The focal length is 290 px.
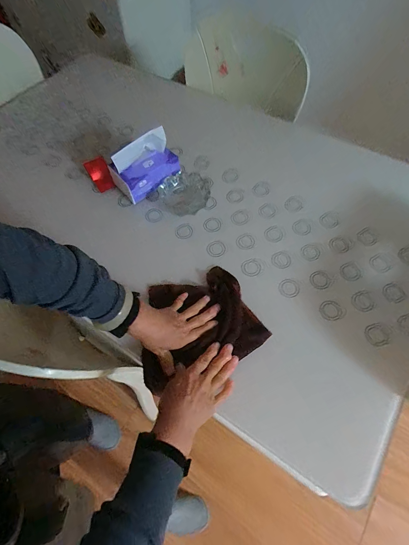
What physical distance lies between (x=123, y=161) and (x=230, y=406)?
61.9cm

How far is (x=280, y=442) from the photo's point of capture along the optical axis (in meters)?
0.558

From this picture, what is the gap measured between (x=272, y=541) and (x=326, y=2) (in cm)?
175.6

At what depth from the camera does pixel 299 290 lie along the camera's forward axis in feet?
2.052

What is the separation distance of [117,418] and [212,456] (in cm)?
40.8

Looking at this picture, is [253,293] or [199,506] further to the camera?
[199,506]

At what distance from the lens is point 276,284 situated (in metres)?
0.633

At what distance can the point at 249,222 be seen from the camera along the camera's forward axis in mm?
720

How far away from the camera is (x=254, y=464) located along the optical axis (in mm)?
1034

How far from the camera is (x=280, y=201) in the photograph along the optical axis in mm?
736

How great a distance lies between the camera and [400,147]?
3.972 ft

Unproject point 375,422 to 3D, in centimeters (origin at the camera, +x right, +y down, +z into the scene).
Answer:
(30.3, 26.5, 50.5)

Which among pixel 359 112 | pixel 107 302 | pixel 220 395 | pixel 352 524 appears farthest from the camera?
pixel 359 112

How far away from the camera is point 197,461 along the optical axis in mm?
1054

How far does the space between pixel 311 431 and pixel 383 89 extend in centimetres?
121.4

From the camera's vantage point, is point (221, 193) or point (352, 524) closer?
point (221, 193)

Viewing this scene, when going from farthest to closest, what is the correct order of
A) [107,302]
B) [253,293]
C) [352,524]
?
[352,524] > [253,293] > [107,302]

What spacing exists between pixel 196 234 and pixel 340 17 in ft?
2.947

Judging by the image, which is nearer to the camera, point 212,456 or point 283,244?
point 283,244

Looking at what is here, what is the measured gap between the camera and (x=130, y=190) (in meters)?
0.719

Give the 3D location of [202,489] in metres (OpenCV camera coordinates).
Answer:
(-0.008, 0.784, 1.031)

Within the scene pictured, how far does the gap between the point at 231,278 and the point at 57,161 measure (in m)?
0.655

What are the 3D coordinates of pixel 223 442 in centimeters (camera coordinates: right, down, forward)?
(7.1, 63.6, 106.5)
